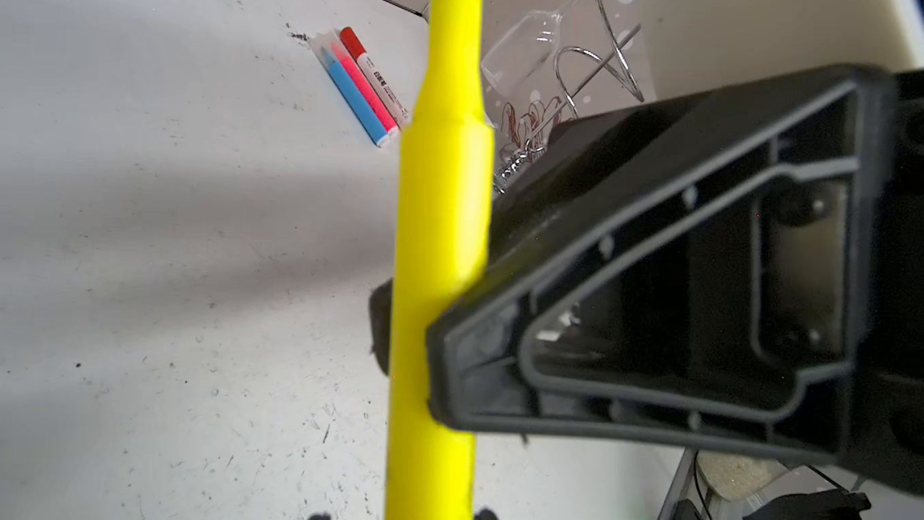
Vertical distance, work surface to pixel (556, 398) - 19.4 centimeters
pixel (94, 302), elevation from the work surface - 0.0 centimeters
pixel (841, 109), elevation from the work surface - 24.5 centimeters
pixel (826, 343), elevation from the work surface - 22.4 centimeters
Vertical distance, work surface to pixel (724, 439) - 20.4 centimeters
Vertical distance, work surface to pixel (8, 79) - 0.0 centimeters
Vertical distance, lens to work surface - 23.4 centimeters
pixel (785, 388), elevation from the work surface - 21.5 centimeters
